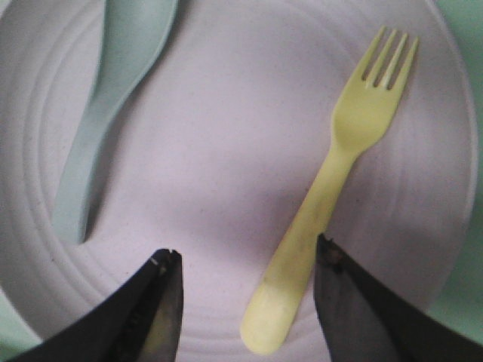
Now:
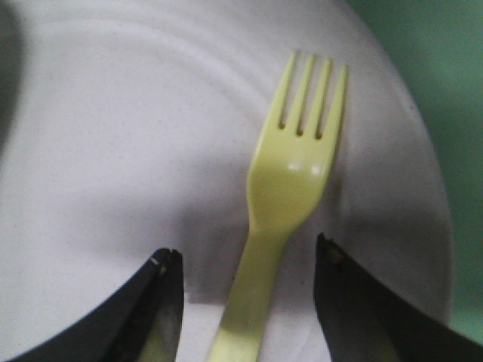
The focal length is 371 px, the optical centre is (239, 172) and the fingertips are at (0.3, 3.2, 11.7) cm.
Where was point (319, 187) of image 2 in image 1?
[384, 123]
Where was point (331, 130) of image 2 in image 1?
[399, 84]
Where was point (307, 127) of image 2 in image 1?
[381, 81]
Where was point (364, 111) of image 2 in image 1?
[426, 73]
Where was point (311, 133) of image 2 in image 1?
[383, 86]
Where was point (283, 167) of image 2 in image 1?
[359, 109]
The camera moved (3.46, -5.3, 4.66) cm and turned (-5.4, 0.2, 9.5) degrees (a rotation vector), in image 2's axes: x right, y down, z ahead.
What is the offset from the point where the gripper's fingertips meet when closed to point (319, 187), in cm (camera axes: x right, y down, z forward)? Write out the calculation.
Same point in image 1: (384, 123)
Lens distortion: small
Corrected for the turn = (384, 123) rotated by (5.4, -0.2, -9.5) degrees = (372, 63)
Disparity in y = 63 − 187 = -124 px
Pixels from centre = 63 − 172 = -109 px
Depth = (focal length × move down − pixels from centre × move ahead) ÷ disparity = (371 × (-5.3) − (-109) × 4.66) ÷ (-124) = (-1966.3 − (-507.94)) ÷ (-124) = -1458.36 ÷ (-124) = 11.8 cm
Right of the camera = (x − centre x) × depth ÷ focal length = (319 − 239) × 11.8 ÷ 371 = 2.5 cm
Down from the camera = (y − centre y) × depth ÷ focal length = (187 − 172) × 11.8 ÷ 371 = 0.5 cm
From the fingertips = (right, down, depth) − fingertips = (2.5, 0.5, 11.8) − (0.3, 3.2, 11.7) = (2.2, -2.7, 0.1) cm
Between the fingers? no
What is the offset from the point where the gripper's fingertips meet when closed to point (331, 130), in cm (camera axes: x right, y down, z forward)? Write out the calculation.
Same point in image 1: (399, 84)
Lens distortion: small
Corrected for the turn = (399, 84) rotated by (5.4, -0.2, -9.5) degrees = (382, 20)
Disparity in y = 20 − 130 = -110 px
Pixels from centre = 20 − 172 = -152 px
Depth = (focal length × move down − pixels from centre × move ahead) ÷ disparity = (371 × (-5.3) − (-152) × 4.66) ÷ (-110) = (-1966.3 − (-708.32)) ÷ (-110) = -1257.98 ÷ (-110) = 11.4 cm
Right of the camera = (x − centre x) × depth ÷ focal length = (331 − 239) × 11.4 ÷ 371 = 2.8 cm
Down from the camera = (y − centre y) × depth ÷ focal length = (130 − 172) × 11.4 ÷ 371 = -1.3 cm
From the fingertips = (right, down, depth) − fingertips = (2.8, -1.3, 11.4) − (0.3, 3.2, 11.7) = (2.5, -4.5, -0.3) cm
Between the fingers? no
